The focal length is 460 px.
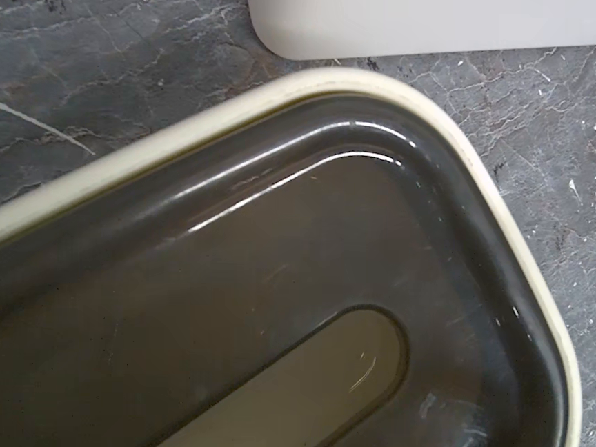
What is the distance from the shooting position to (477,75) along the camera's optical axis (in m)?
0.185

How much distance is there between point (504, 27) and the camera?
163 millimetres

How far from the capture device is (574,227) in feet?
0.602

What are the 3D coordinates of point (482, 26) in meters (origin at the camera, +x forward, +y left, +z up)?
(0.161, -0.068, 0.067)

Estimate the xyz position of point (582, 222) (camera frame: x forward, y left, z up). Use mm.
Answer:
(185, -126, 1)

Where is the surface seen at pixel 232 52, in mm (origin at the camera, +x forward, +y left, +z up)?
(172, 21, 56)

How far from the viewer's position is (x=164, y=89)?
0.168 meters

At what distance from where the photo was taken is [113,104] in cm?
16.5

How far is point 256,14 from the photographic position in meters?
0.160

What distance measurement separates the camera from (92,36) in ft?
0.547

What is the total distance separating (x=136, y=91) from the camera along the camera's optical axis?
0.167m

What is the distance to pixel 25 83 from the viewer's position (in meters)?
0.163
